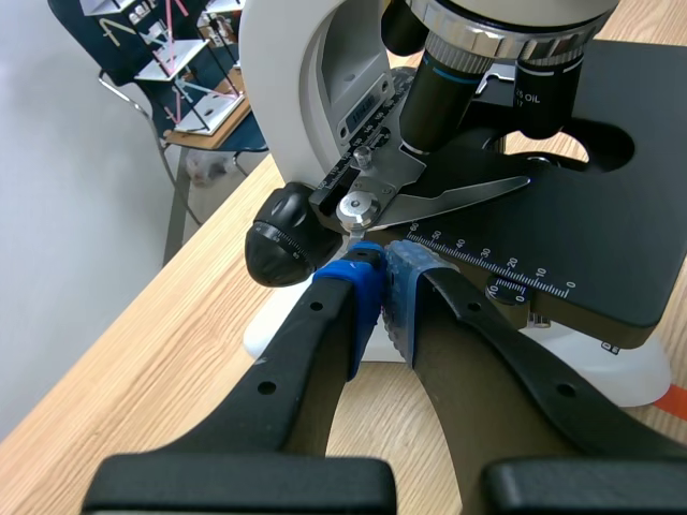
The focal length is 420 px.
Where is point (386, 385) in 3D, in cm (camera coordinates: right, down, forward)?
(3.1, 9.3, 32.5)

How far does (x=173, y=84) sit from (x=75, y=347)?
2.545 ft

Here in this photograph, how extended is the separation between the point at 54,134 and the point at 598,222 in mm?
1389

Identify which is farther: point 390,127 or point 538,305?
point 390,127

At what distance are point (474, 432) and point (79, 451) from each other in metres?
0.406

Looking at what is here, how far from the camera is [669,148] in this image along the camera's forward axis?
153 mm

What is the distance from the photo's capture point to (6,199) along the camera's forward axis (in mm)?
1032

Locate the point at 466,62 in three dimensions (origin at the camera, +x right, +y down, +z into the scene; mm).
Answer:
(37, -62, 129)

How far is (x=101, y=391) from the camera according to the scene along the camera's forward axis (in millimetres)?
399

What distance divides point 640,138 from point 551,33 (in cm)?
7.1

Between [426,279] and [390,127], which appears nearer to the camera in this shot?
[426,279]

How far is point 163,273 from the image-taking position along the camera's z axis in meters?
0.464

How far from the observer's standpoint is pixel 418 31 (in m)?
0.158

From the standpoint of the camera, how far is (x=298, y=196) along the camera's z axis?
0.243 m

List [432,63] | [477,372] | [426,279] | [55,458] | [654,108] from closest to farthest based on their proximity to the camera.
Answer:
[477,372] < [426,279] < [432,63] < [654,108] < [55,458]

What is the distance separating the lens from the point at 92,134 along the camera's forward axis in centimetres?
126.3

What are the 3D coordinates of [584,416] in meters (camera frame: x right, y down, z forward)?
(0.036, 0.023, 0.063)

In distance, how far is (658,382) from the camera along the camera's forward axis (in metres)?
0.253

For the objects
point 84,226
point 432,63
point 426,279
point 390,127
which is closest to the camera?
point 426,279

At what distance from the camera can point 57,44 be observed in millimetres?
1186

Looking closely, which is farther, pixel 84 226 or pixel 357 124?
pixel 84 226

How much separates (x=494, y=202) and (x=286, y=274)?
13.1 centimetres

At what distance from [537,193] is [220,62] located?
1.314 m
